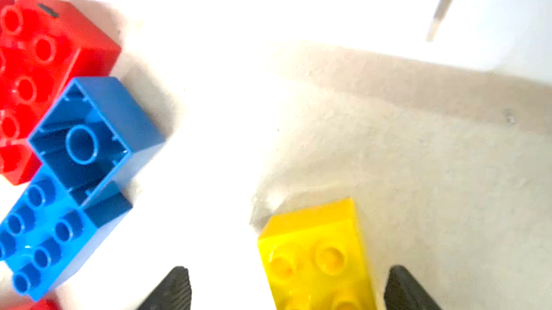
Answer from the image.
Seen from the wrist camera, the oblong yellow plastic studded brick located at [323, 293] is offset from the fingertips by 0.5 inches right.
